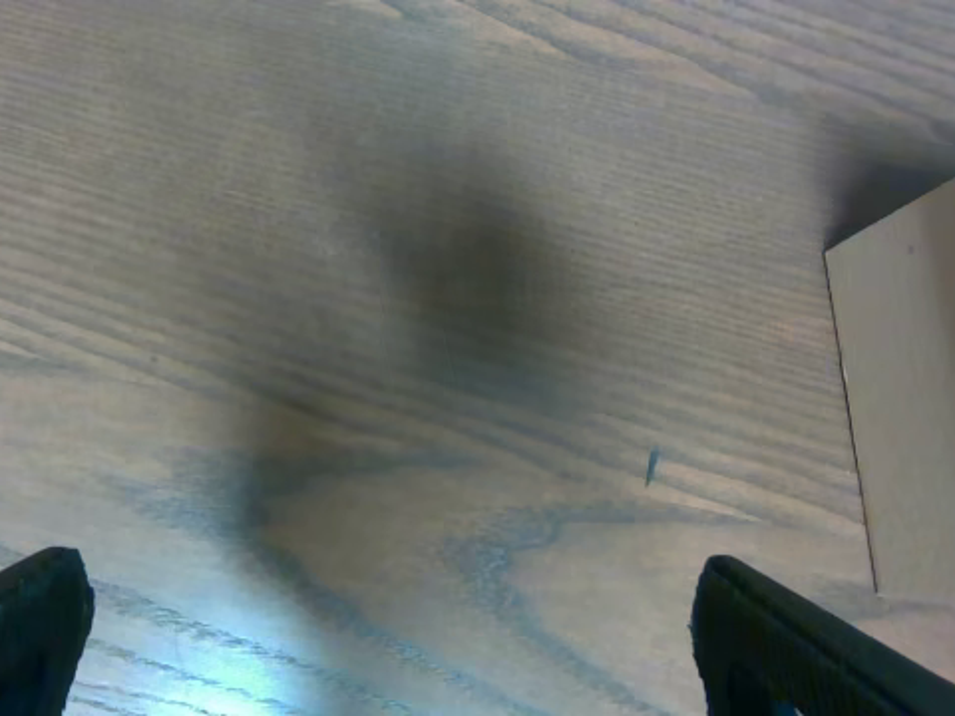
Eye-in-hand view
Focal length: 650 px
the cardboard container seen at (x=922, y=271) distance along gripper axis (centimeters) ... 14
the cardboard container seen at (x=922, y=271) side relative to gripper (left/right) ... right
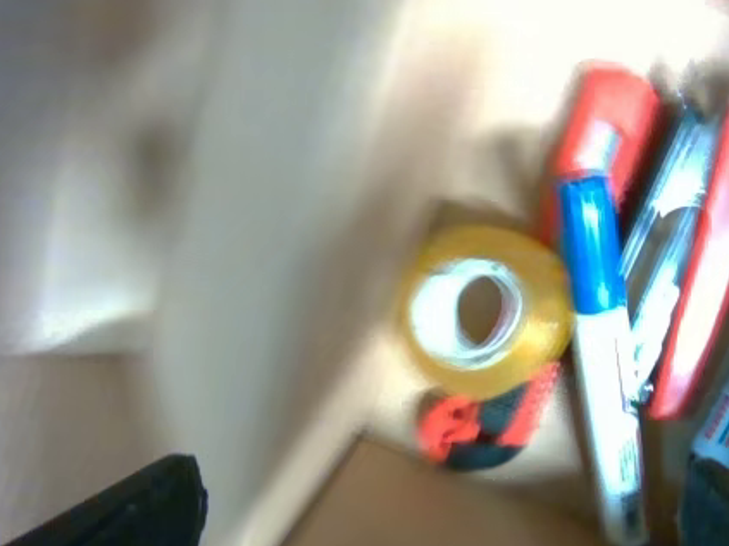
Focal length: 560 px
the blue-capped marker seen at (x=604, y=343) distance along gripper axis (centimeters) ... 8
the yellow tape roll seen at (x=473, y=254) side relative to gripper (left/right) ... right
